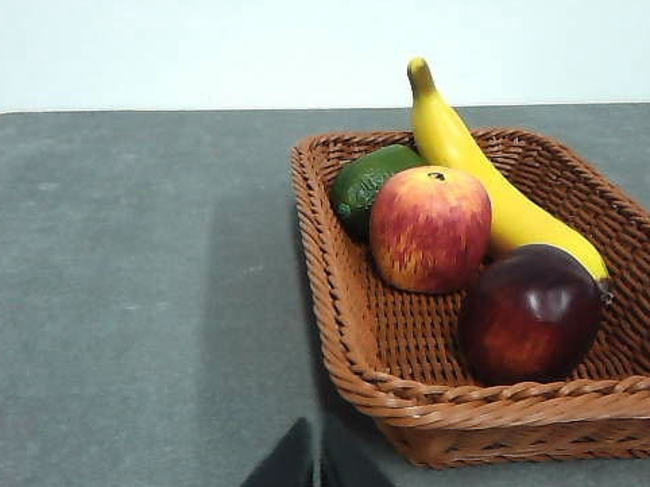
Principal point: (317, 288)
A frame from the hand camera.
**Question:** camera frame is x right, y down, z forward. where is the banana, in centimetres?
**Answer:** (12.0, -3.8, 36.1)

